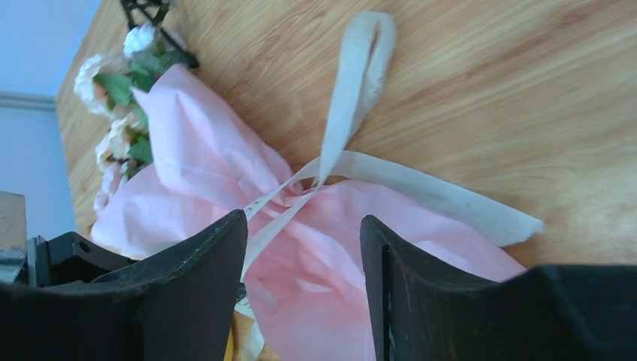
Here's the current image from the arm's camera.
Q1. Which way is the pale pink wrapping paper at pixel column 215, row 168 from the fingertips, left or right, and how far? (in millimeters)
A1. left 85

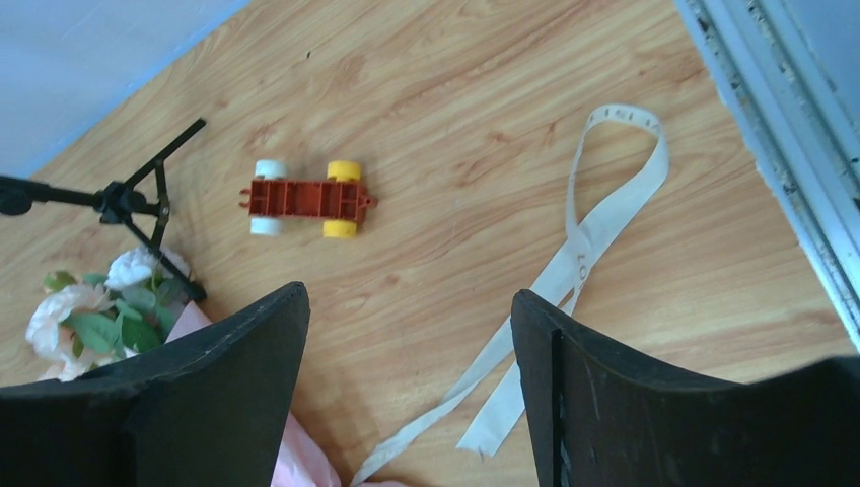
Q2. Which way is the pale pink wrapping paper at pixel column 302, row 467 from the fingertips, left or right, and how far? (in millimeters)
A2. left 86

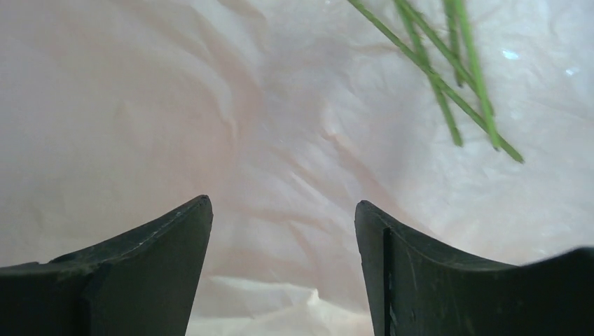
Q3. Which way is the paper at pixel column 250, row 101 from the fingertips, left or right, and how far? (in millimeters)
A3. left 37

